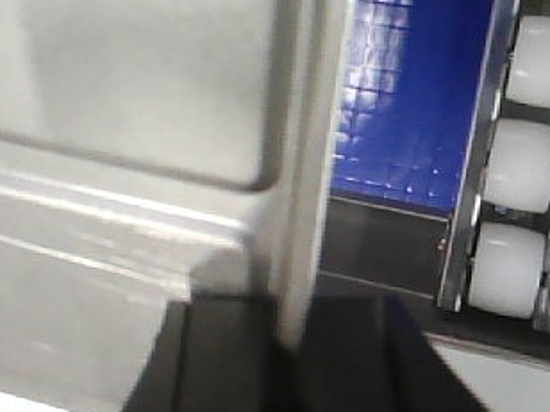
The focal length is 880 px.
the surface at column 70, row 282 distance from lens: 137 millimetres.
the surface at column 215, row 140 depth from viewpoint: 119 millimetres.
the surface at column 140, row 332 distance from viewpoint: 139 millimetres.
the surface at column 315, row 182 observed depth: 121 millimetres.
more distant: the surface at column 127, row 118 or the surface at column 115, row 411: The surface at column 115, row 411.
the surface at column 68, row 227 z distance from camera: 132 millimetres.
